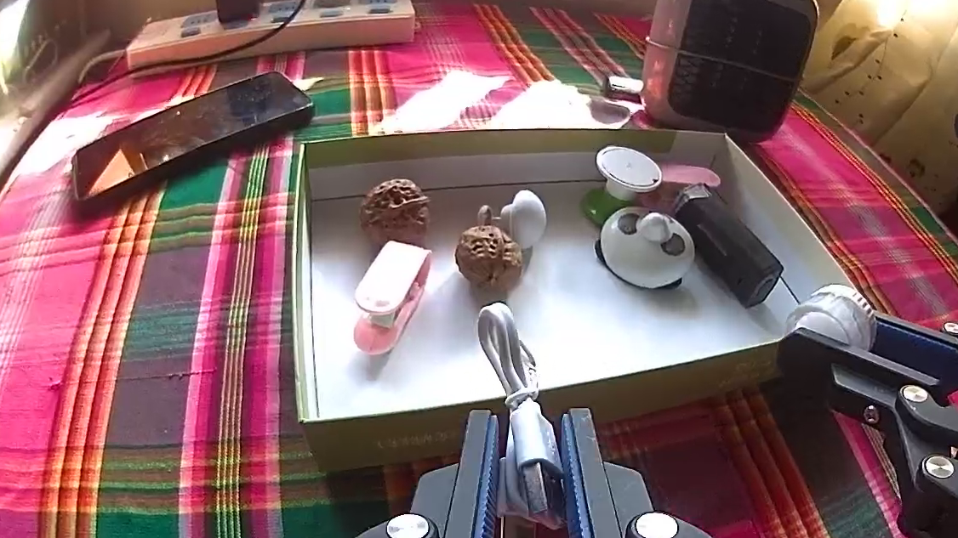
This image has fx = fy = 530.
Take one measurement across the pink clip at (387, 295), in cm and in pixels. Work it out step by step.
Real span ≈ 4.6 cm
Edge pixels: (358, 348), (415, 246)
Apparent span = √((415 − 358)² + (348 − 246)²) = 117 px
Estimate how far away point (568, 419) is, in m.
0.114
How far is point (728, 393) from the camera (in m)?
0.210
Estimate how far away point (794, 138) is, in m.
0.405
